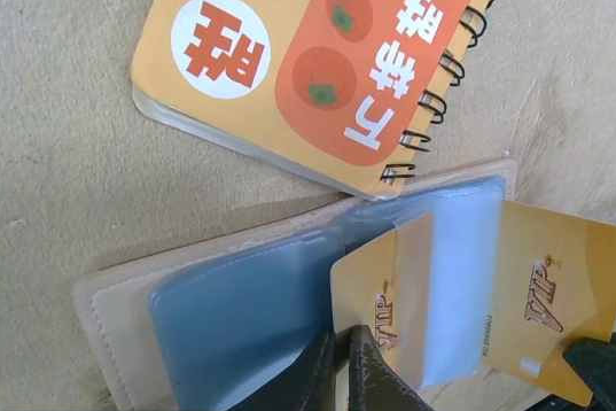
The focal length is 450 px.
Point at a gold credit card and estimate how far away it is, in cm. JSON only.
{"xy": [559, 302], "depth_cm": 17.7}
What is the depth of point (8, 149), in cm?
9.7
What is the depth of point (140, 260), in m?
0.122
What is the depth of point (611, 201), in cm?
23.6
